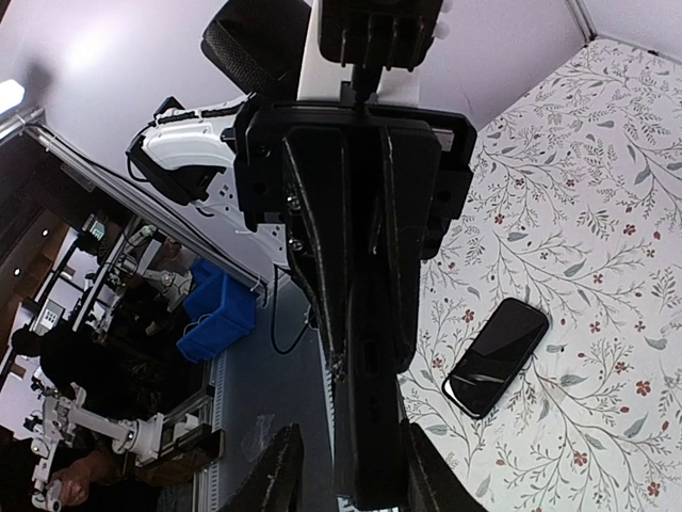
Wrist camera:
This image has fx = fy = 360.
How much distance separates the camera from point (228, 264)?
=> Maybe 869 mm.
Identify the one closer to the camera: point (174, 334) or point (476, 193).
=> Going with point (476, 193).
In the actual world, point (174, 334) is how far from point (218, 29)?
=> I get 3903 mm.
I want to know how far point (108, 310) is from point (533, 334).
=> Just about 3889 mm.
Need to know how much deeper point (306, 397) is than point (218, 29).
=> Roughly 445 mm farther from the camera.
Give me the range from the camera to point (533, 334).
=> About 383 mm.
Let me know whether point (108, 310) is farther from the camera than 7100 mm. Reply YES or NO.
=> NO
